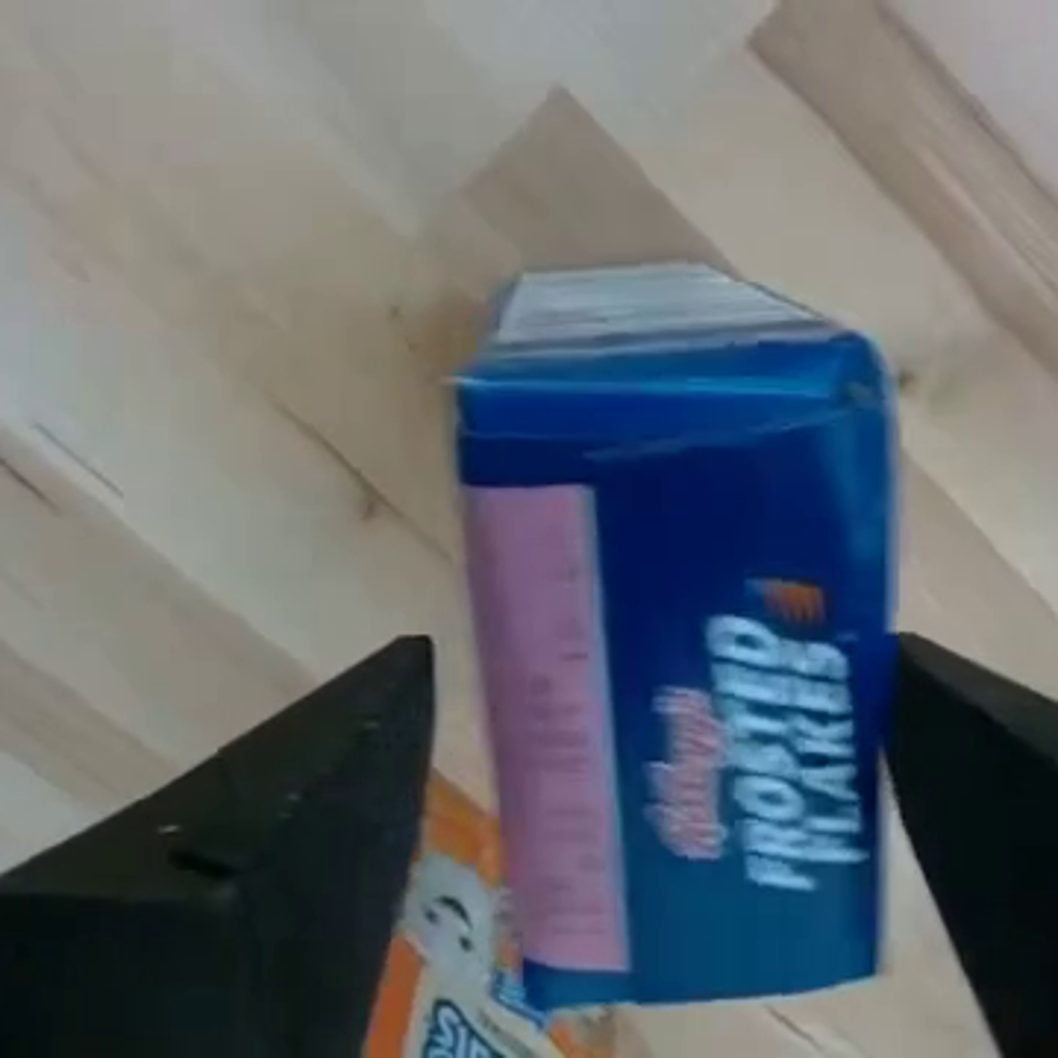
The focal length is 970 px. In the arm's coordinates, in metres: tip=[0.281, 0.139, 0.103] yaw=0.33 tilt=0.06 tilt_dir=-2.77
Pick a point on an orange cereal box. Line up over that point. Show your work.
Orange cereal box: at (454, 1012)
Spot straight below the gripper: (681, 686)
Gap right in the image ≈ -0.037 m
Gap up in the image ≈ -0.096 m
Image right, in the arm's axes = (cos(yaw), sin(yaw)) = (cos(0.33), sin(0.33)) = (0.946, 0.324)
Image up, in the arm's axes = (-sin(yaw), cos(yaw)) = (-0.324, 0.946)
Move = gap right · image right + gap up · image up = -0.037 · (0.946, 0.324) + (-0.096) · (-0.324, 0.946) = (-0.004, -0.103) m
Goal = tip + move = (0.281, 0.139) + (-0.004, -0.103) = (0.277, 0.036) m
Length of the move = √((-0.004)² + (-0.103)²) = 0.103 m
Lined up before the move (within 0.02 m)? 0.103 ≥ 0.02, so no
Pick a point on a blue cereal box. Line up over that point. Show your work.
Blue cereal box: at (674, 415)
Spot straight below the gripper: (681, 686)
Gap right in the image ≈ -0.002 m
Gap up in the image ≈ 0.034 m
Image right, in the arm's axes = (cos(yaw), sin(yaw)) = (cos(0.33), sin(0.33)) = (0.946, 0.324)
Image up, in the arm's axes = (-sin(yaw), cos(yaw)) = (-0.324, 0.946)
Move = gap right · image right + gap up · image up = -0.002 · (0.946, 0.324) + 0.034 · (-0.324, 0.946) = (-0.013, 0.032) m
Goal = tip + move = (0.281, 0.139) + (-0.013, 0.032) = (0.268, 0.171) m
Length of the move = √((-0.013)² + 0.032²) = 0.035 m
Lined up before the move (within 0.02 m)? 0.035 ≥ 0.02, so no
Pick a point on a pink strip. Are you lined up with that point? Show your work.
Pink strip: at (530, 524)
Spot straight below the gripper: (681, 686)
Gap right in the image ≈ -0.015 m
Gap up in the image ≈ 0.023 m
Image right, in the arm's axes = (cos(yaw), sin(yaw)) = (cos(0.33), sin(0.33)) = (0.946, 0.324)
Image up, in the arm's axes = (-sin(yaw), cos(yaw)) = (-0.324, 0.946)
Move = gap right · image right + gap up · image up = -0.015 · (0.946, 0.324) + 0.023 · (-0.324, 0.946) = (-0.022, 0.017) m
Goal = tip + move = (0.281, 0.139) + (-0.022, 0.017) = (0.259, 0.156) m
Length of the move = √((-0.022)² + 0.017²) = 0.028 m
Lined up (within 0.02 m)? 0.028 ≥ 0.02, so no
